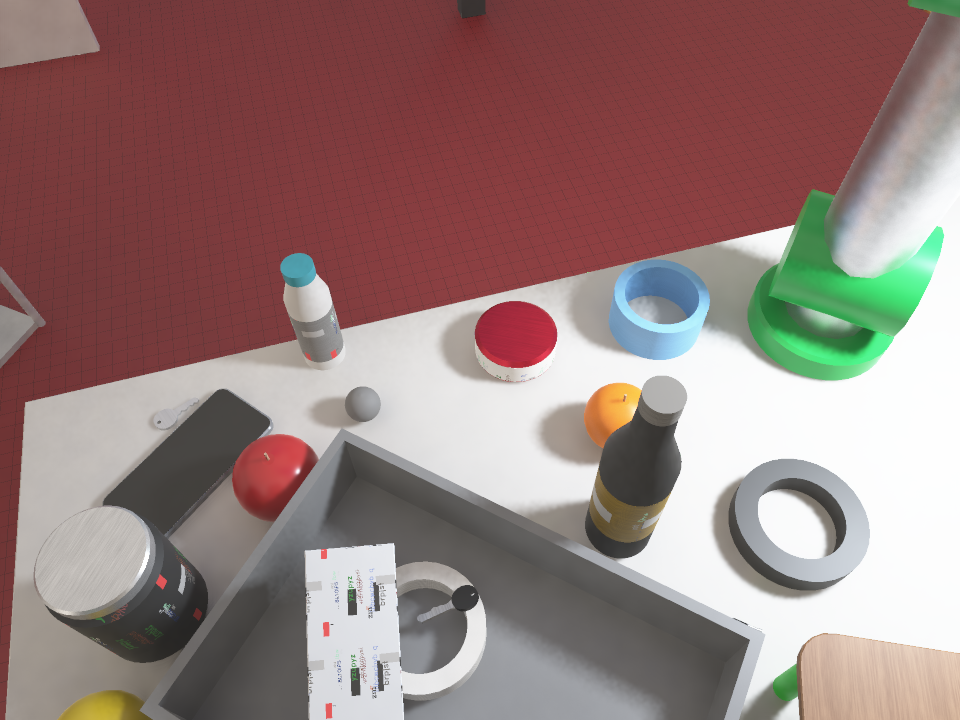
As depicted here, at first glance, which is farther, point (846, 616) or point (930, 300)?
point (930, 300)

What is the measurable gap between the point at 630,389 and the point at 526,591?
8.11 inches

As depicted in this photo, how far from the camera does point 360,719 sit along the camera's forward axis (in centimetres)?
50.6

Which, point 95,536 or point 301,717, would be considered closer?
point 95,536

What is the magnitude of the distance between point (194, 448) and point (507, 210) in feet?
4.63

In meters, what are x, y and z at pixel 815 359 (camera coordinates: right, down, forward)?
(0.333, -0.001, 0.759)

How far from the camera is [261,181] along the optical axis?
6.885 feet

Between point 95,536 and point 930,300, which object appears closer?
point 95,536

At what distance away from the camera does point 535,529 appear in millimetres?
620

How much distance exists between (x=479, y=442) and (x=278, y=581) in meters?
0.22

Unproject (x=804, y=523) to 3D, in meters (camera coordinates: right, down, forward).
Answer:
(0.296, 0.149, 0.698)

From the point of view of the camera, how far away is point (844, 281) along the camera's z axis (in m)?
0.69

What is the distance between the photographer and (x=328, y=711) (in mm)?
505

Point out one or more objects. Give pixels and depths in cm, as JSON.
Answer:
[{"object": "jar", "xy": [121, 584], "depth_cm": 54.1}, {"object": "ball", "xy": [362, 404], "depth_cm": 73.8}]

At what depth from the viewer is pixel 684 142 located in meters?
2.16

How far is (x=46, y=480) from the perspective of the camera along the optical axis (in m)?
0.73

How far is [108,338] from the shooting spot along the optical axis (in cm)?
180.6

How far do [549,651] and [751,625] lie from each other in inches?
6.79
